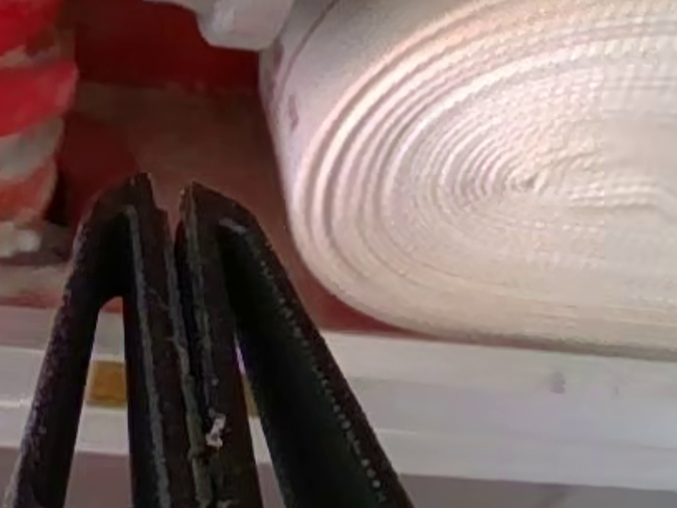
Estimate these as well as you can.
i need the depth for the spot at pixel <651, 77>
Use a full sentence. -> The depth of the spot at pixel <651, 77> is 39.5 cm.
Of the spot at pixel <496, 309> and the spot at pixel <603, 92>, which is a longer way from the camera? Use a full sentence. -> From the camera's viewpoint, the farther of the spot at pixel <496, 309> and the spot at pixel <603, 92> is the spot at pixel <496, 309>.
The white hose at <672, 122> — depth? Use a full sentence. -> The white hose at <672, 122> lies at roughly 41.4 cm from the camera.
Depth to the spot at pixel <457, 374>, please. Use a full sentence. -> The depth of the spot at pixel <457, 374> is 44.9 cm.
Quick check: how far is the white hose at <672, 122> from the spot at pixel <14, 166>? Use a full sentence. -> The distance separating the white hose at <672, 122> and the spot at pixel <14, 166> is roughly 23.6 cm.
